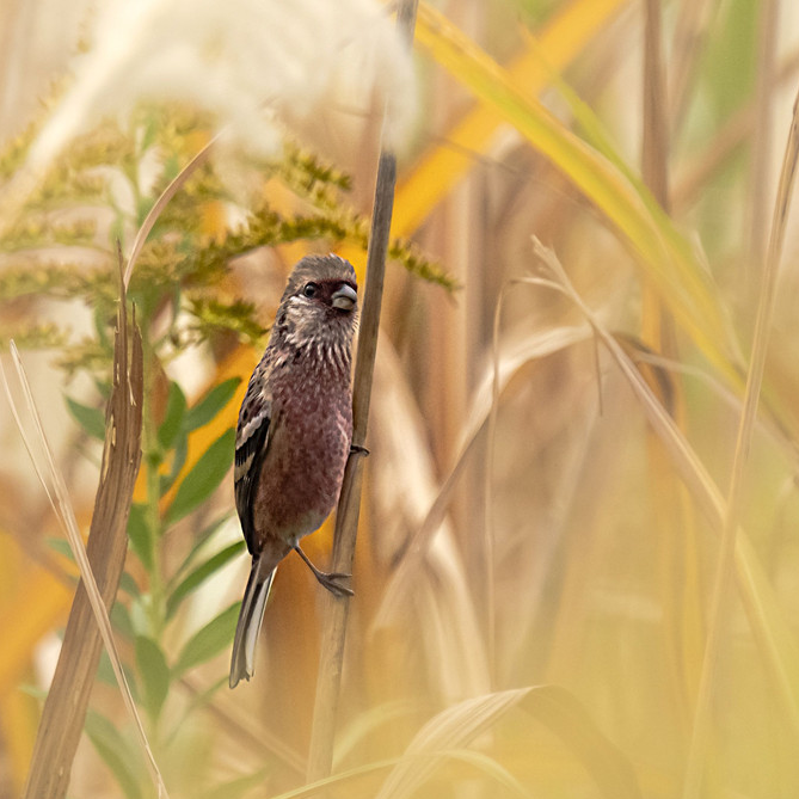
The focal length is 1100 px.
Tell me how wide the narrow green leaf at (203,478) is. Report lengths in meters. No need to be exact. Digits only. 0.01
how wide would u say the bird at (293,436) is
Report lengths in meters. No need to be exact. Digits only. 0.04
Find the depth of the narrow green leaf at (203,478). Report lengths in meters. No need to be exact. Digits only. 0.39
